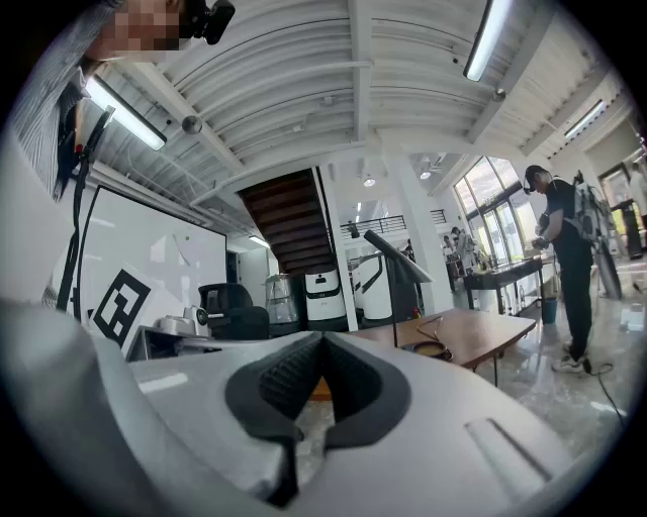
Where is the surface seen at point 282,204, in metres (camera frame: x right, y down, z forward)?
(-0.722, -0.911, 2.490)

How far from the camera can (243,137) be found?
4.726 ft

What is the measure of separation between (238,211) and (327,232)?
189.5 cm

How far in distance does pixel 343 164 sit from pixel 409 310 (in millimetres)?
6125

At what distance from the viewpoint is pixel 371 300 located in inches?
71.12

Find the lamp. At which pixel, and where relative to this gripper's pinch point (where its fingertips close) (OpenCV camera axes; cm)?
(395, 260), offset (27.9, -4.3, 44.4)

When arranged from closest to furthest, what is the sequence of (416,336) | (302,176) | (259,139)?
(416,336) → (259,139) → (302,176)

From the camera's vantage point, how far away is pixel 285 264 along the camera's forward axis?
11.649ft

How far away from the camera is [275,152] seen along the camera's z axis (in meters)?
1.750

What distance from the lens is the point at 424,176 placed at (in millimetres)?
5814

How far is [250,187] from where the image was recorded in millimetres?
2228

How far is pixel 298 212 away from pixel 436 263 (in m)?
2.145

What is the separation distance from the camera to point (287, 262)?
137.54 inches

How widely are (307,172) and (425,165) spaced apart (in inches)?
253.28

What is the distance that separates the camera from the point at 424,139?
5.092 feet

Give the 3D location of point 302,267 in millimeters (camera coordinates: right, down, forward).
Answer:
(-513, 229, 3547)

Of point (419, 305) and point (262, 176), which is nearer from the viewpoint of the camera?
point (419, 305)

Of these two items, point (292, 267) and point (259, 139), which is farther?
point (292, 267)
